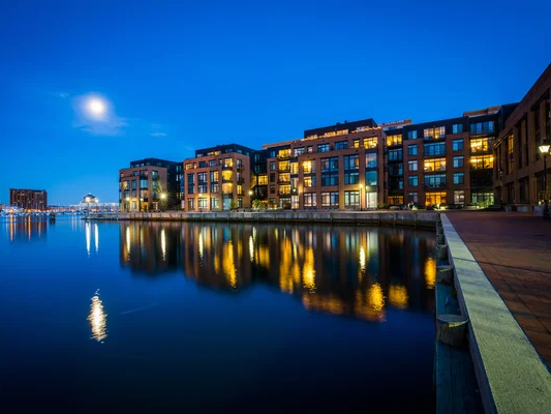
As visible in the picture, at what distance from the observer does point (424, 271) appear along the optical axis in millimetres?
14301

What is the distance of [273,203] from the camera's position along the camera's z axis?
79547 mm

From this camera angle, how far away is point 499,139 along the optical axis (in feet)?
162

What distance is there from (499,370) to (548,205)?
27086mm

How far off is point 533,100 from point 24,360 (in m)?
42.5

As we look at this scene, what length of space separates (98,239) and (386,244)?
3073 centimetres

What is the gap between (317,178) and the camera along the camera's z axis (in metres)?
65.0

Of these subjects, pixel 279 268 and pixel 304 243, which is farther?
pixel 304 243

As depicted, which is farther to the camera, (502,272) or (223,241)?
(223,241)

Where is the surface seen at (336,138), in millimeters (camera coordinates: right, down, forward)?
(12729, -14466, 65055)

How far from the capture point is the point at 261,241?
27.5 m

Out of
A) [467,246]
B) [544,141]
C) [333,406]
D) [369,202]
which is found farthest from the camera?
[369,202]

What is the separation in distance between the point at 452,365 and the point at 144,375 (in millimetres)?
5496

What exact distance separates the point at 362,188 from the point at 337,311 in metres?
53.2

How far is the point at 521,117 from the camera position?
36.3 m

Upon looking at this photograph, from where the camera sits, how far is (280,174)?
76.8m

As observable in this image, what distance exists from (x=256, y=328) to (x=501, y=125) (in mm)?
63958

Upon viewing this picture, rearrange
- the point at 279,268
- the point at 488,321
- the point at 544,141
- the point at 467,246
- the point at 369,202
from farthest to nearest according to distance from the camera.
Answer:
the point at 369,202 > the point at 544,141 > the point at 279,268 > the point at 467,246 > the point at 488,321

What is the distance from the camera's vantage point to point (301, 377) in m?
5.96

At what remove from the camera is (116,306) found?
10401 mm

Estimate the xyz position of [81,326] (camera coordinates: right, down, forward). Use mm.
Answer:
(-5626, 3452, 8614)

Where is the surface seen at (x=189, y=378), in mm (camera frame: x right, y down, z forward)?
(-1699, 3373, 5967)

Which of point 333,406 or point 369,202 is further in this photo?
point 369,202
